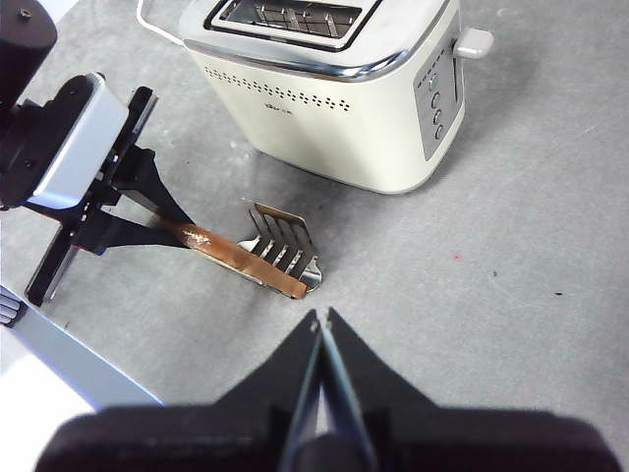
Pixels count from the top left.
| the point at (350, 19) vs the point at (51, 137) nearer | point at (51, 137) |
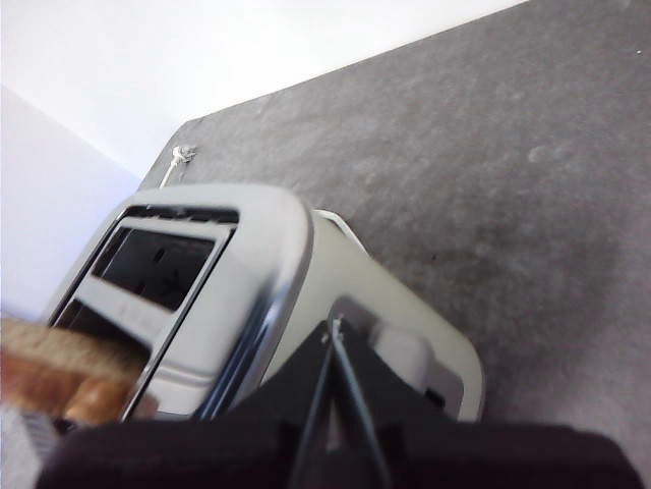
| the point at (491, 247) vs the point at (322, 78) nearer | point at (491, 247) |
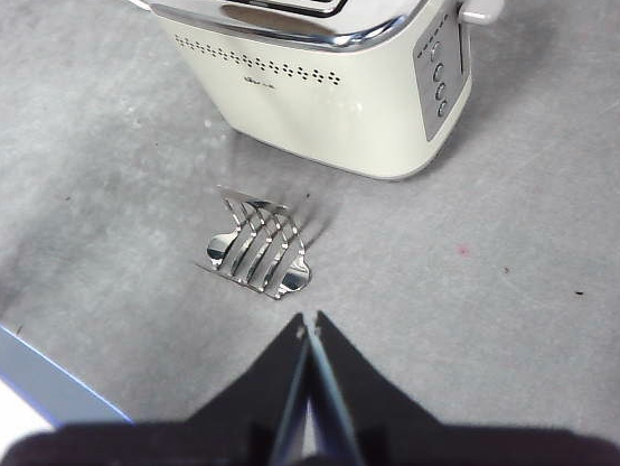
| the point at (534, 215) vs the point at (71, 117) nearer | point at (534, 215) |
